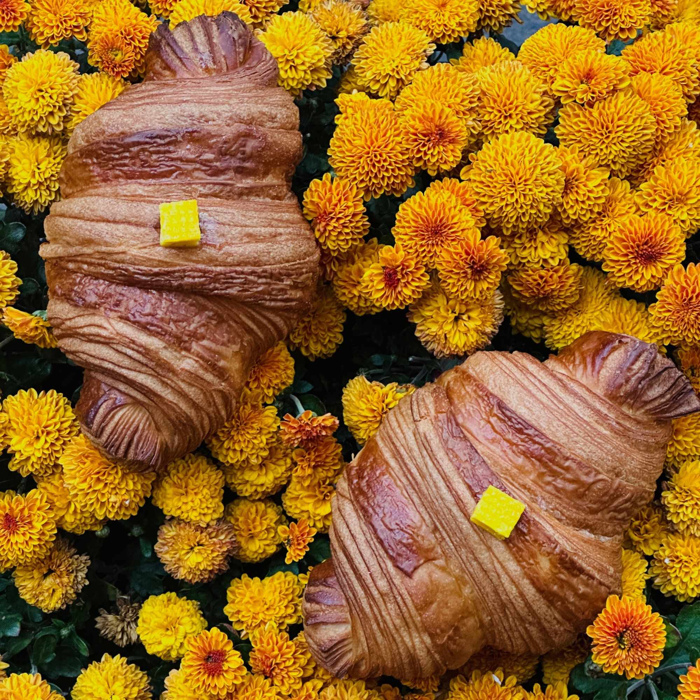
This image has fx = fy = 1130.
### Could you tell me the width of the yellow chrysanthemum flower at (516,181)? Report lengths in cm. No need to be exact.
around 4 centimetres

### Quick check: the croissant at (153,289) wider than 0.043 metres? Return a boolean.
true

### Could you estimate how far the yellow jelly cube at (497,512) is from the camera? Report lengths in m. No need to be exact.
around 0.39 metres

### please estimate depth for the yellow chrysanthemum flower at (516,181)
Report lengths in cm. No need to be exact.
around 42 centimetres

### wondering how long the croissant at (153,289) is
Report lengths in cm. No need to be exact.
around 17 centimetres

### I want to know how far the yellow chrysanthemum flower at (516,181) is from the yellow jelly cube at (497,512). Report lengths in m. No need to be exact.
around 0.12 metres

